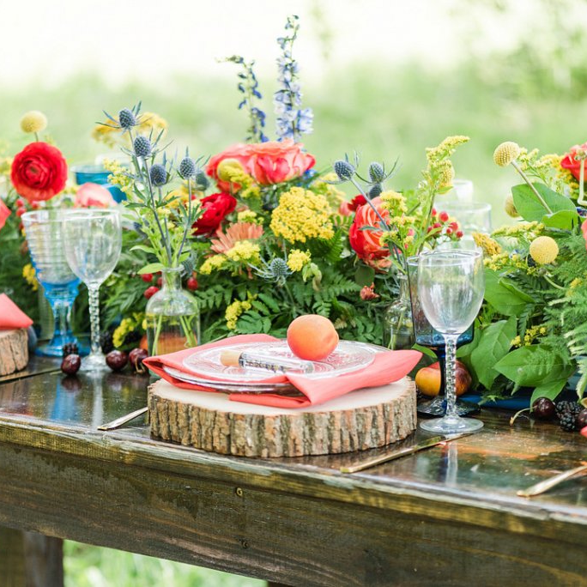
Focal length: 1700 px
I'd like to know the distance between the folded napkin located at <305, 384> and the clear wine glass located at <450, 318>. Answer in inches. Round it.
Around 8 inches, point to point.
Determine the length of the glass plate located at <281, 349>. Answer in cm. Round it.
Estimated 24 centimeters.
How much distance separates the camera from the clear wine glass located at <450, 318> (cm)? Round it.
Maybe 197 centimeters.
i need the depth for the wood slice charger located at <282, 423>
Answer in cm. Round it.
About 191 centimeters.
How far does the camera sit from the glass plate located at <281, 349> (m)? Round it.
Close to 2.09 meters.
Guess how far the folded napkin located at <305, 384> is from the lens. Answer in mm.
I'd say 1918 millimeters.
